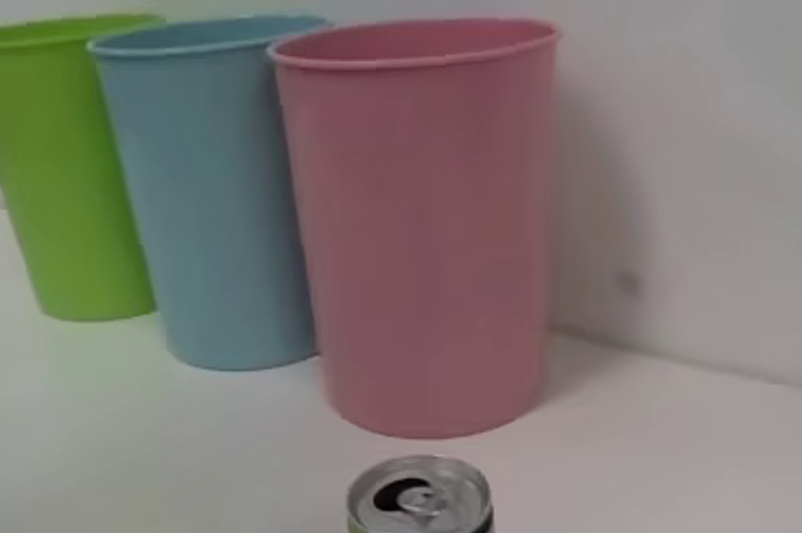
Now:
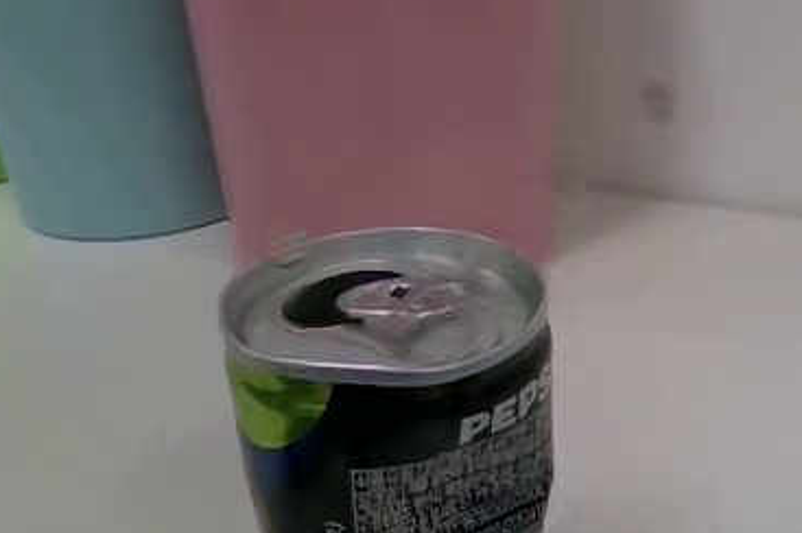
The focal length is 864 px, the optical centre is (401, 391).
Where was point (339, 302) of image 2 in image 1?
[398, 499]
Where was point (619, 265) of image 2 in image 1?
[591, 407]
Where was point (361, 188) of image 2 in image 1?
[413, 363]
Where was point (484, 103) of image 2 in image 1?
[494, 310]
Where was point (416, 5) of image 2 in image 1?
[450, 257]
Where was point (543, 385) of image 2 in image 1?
out of view
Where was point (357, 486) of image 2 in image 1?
out of view
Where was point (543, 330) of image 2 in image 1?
[487, 518]
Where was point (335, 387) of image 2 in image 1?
out of view
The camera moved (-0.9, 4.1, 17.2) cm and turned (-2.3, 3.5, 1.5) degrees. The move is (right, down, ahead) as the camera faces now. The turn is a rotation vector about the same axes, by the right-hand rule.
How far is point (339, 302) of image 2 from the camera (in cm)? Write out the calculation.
Match in image 1: (398, 499)
Lens distortion: small
Corrected for the turn = (398, 499) rotated by (2.3, -3.5, -1.5) degrees = (348, 465)
Parallax in y = 465 - 302 = 163 px
Pixels from centre = 465 - 391 = 74 px
Depth = (focal length * move down - pixels from centre * move ahead) / parallax = (864 * 4.1 - 74 * 17.2) / 163 = (3542.4 - 1272.8) / 163 = 2269.6 / 163 = 13.9 cm
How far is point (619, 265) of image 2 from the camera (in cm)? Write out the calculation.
Match in image 1: (591, 407)
Lens distortion: small
Corrected for the turn = (591, 407) rotated by (2.3, -3.5, -1.5) degrees = (536, 368)
Parallax in y = 368 - 265 = 103 px
Pixels from centre = 368 - 391 = -23 px
Depth = (focal length * move down - pixels from centre * move ahead) / parallax = (864 * 4.1 - (-23) * 17.2) / 103 = (3542.4 - (-395.6)) / 103 = 3938 / 103 = 38.2 cm
